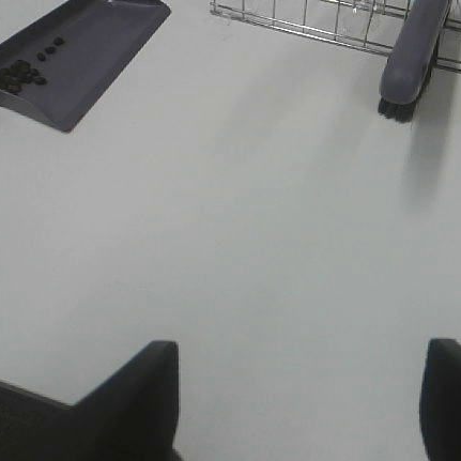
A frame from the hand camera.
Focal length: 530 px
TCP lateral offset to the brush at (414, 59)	right: 3.7 in
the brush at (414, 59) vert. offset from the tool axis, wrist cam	up: 2.1 in
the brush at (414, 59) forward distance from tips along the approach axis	12.8 in
